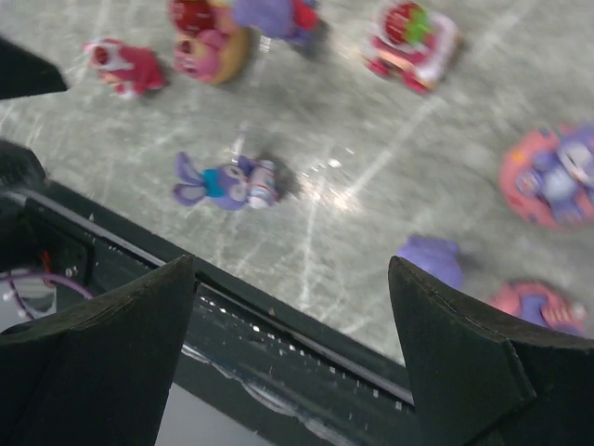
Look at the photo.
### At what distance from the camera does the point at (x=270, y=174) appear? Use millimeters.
approximately 288 mm

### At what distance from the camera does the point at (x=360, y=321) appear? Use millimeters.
approximately 305 mm

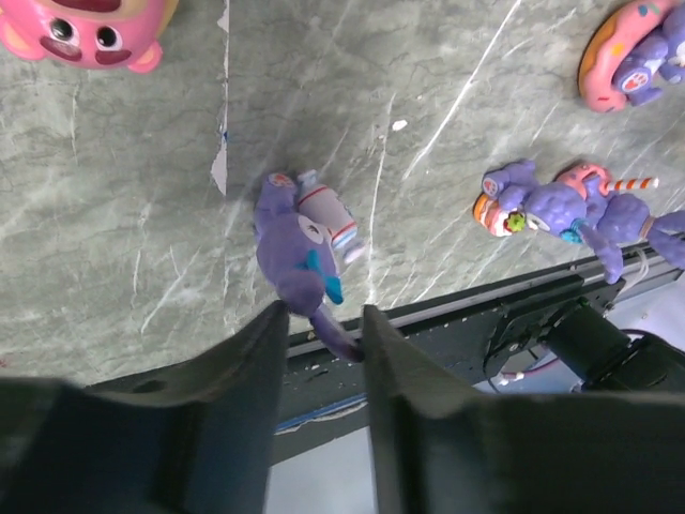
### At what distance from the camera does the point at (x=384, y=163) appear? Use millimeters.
approximately 213 mm

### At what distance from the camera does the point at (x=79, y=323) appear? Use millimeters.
approximately 186 mm

